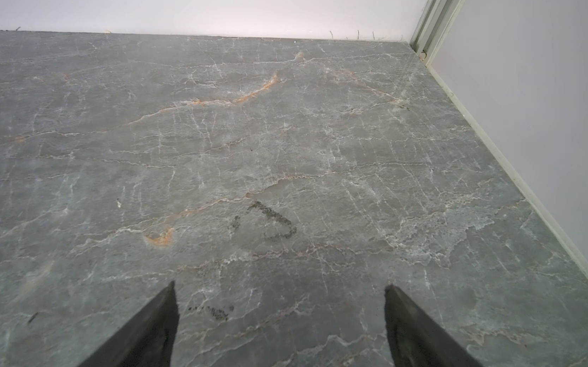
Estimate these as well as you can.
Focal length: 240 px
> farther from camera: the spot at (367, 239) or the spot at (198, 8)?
spot at (198, 8)
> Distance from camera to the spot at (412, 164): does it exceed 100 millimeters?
yes
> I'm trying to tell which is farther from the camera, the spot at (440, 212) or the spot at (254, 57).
spot at (254, 57)
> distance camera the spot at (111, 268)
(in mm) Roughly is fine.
157
